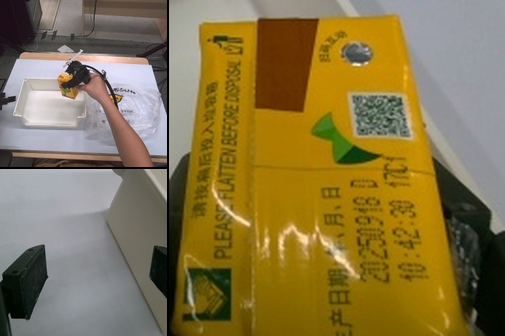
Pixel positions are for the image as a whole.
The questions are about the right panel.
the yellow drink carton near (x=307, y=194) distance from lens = 7.4cm
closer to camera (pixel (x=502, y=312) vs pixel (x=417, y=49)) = pixel (x=502, y=312)
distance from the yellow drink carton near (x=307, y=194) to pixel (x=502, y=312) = 3.8cm
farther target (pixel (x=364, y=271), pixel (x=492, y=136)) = pixel (x=492, y=136)
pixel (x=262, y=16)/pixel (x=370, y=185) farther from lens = pixel (x=262, y=16)
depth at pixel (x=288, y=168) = 7.6cm
